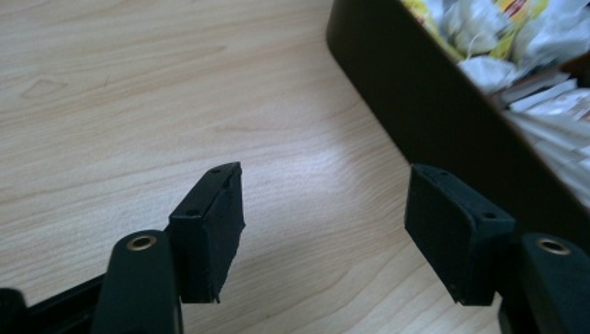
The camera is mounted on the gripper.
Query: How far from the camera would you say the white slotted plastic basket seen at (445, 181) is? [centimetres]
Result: no white slotted plastic basket in view
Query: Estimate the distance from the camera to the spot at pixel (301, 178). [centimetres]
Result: 15.9cm
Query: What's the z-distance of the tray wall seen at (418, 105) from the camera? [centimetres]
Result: 14.8cm
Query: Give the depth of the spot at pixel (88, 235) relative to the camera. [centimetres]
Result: 13.4cm
